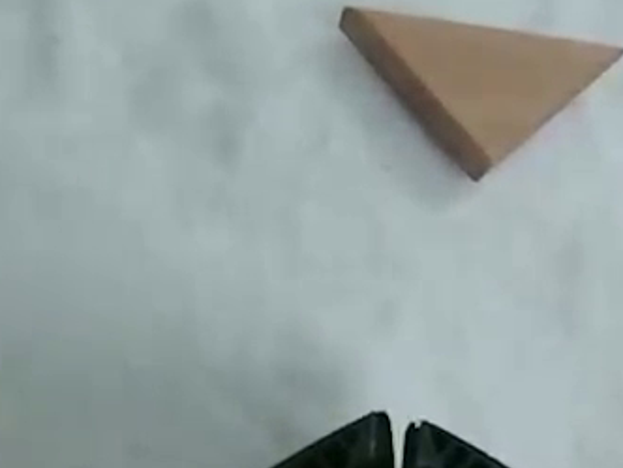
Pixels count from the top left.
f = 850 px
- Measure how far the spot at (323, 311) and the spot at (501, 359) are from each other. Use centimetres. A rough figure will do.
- approx 3 cm
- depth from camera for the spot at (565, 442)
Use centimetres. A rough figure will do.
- Roughly 15 cm from the viewpoint.
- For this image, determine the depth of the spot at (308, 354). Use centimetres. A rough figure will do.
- The depth is 15 cm.
